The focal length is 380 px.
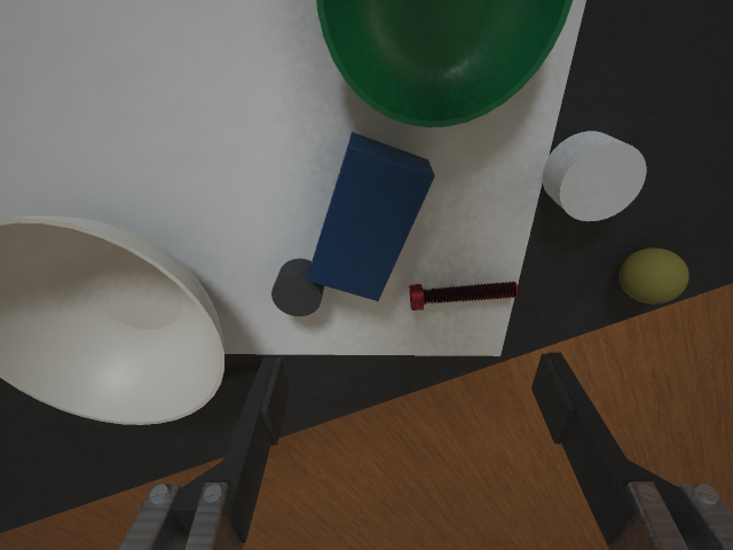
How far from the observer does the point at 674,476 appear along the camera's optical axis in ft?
6.495

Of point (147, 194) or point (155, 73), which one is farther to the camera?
point (147, 194)

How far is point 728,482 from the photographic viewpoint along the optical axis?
2.000 m

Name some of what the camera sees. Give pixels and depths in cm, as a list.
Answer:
- ball [653,275]: 23.2 cm
- cap [297,289]: 25.4 cm
- block [369,217]: 21.4 cm
- bolt [460,293]: 26.6 cm
- bowl [104,322]: 29.8 cm

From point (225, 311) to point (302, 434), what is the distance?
5.787 ft

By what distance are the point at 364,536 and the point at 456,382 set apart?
1.514 m

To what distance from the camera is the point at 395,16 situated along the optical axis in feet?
0.613

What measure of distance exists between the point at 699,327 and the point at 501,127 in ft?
5.688

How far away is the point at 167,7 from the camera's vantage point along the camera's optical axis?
0.626 feet

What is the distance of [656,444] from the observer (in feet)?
6.029

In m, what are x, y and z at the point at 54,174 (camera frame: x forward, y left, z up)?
(0.240, 0.198, 0.064)

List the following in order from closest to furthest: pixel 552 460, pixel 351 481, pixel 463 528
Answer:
pixel 552 460
pixel 351 481
pixel 463 528

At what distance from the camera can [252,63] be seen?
0.203 metres

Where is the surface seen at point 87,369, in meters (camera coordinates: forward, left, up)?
(0.294, 0.217, -0.073)

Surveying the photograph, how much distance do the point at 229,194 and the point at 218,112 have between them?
49 mm

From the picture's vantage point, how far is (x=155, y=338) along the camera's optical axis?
12.04 inches

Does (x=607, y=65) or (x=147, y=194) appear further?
(x=147, y=194)

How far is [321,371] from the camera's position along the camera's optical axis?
0.330 meters
